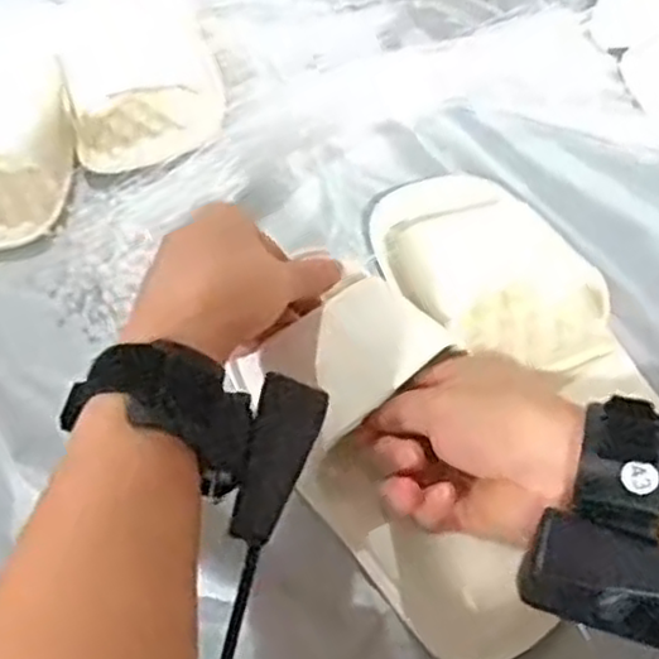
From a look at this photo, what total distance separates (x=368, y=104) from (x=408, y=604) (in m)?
0.352

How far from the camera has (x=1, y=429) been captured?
1.458 feet

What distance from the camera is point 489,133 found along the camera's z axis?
569 millimetres

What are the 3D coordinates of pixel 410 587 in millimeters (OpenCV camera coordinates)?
(38, 119, 381)

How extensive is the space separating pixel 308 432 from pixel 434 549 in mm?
84

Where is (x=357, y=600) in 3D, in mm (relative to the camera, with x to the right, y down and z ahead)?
(14, 127, 390)

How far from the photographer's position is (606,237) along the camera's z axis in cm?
51.0

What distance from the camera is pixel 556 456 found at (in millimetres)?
324

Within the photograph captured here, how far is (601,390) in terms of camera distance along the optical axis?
0.445m

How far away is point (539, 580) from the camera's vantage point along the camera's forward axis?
29.2cm

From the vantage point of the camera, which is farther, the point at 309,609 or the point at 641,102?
the point at 641,102

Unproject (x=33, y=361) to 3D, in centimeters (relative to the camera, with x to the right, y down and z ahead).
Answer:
(-16.2, 1.8, 48.7)

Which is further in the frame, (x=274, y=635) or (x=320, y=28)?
(x=320, y=28)

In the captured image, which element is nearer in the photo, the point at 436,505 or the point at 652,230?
the point at 436,505

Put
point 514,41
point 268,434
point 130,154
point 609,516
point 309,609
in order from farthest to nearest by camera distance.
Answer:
point 514,41, point 130,154, point 309,609, point 268,434, point 609,516

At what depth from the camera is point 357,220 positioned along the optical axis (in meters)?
0.527

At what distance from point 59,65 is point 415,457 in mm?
400

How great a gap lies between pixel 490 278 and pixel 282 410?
184 millimetres

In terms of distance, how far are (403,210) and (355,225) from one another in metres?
0.031

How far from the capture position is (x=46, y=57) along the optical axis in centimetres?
60.6

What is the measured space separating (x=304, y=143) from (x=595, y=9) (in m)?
0.260

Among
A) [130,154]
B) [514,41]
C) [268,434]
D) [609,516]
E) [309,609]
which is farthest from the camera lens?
[514,41]

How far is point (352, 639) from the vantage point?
38.0 centimetres
